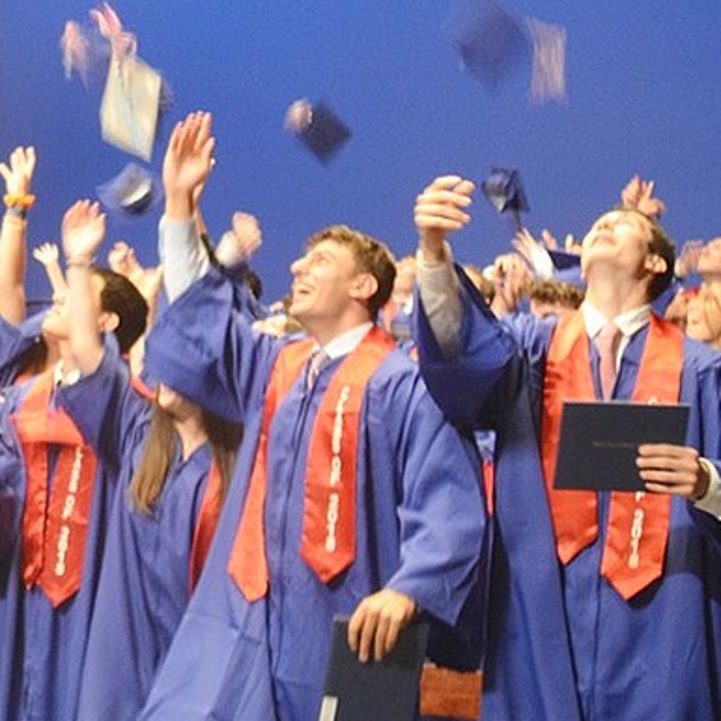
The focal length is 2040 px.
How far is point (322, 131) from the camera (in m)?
7.062
